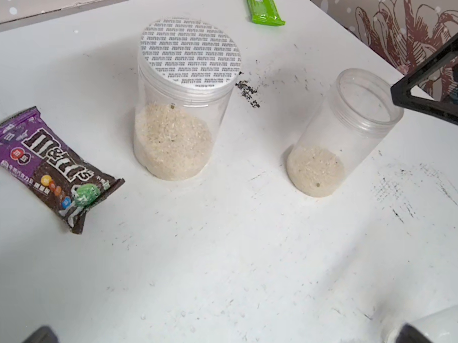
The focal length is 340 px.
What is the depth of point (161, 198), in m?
0.328
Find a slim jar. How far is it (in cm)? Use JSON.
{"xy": [357, 114], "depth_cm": 28.3}
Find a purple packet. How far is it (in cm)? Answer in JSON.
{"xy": [20, 144], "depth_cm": 30.2}
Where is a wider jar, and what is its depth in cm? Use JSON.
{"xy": [190, 58], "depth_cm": 26.4}
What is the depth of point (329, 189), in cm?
36.7
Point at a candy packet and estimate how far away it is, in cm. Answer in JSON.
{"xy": [263, 12], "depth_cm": 54.4}
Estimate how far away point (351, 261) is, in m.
0.342
